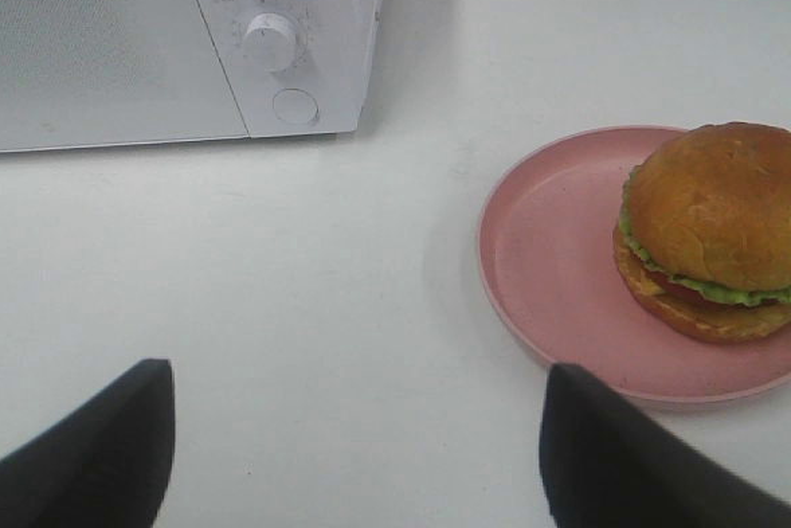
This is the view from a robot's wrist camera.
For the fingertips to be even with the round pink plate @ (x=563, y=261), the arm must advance 0.291 m.
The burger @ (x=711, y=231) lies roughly 0.281 m from the fingertips.
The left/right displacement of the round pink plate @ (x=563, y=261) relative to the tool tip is 0.135 m right.
